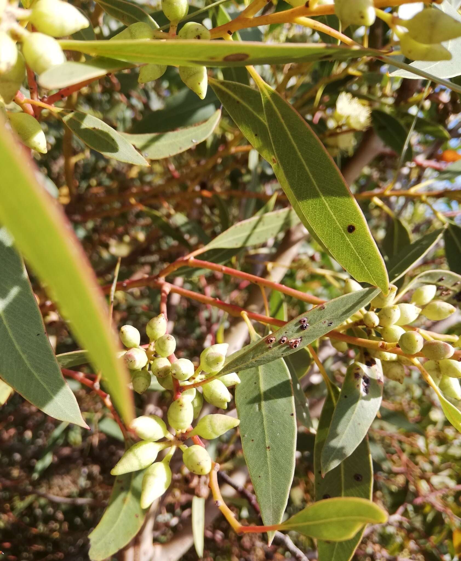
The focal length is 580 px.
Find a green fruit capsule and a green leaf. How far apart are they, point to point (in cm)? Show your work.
Green fruit capsule: at (138, 457), depth ~ 17.3 cm
Green leaf: at (212, 53), depth ~ 13.6 cm
Offset in the image plane ~ 10.7 cm
Depth offset = 17.3 - 13.6 = 3.7 cm
Distance = sqrt(offset in the image plane**2 + depth offset**2) = sqrt(10.7**2 + 3.7**2) = 11.3 cm
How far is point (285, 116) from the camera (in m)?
0.192
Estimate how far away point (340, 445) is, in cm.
19.3
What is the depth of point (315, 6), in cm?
15.4
